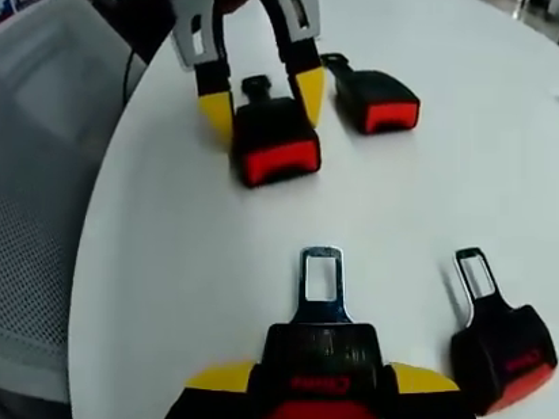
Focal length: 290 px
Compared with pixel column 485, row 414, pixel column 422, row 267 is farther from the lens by 2.5in.
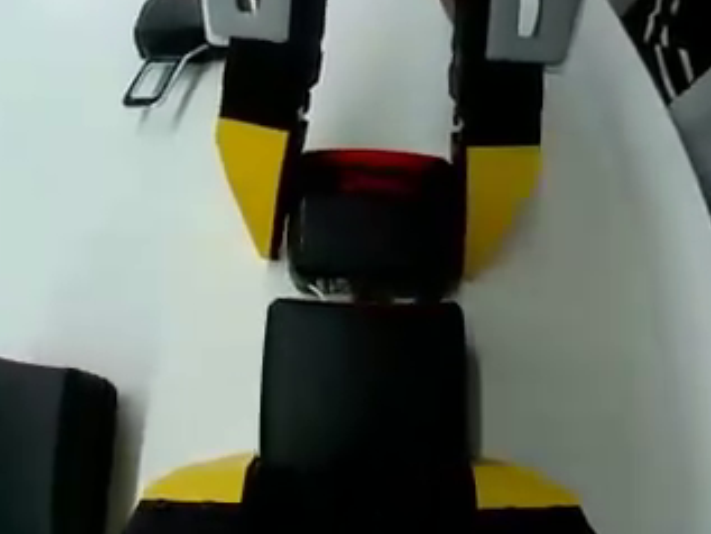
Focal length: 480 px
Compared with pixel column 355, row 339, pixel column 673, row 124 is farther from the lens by 3.7in.
